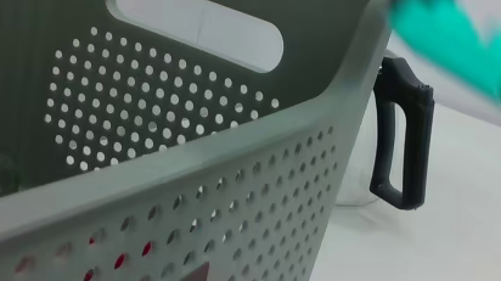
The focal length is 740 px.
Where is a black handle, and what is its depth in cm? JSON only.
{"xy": [399, 88], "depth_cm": 51.3}
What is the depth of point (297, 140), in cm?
25.0
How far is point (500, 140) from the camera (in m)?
0.824
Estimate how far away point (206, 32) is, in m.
0.682
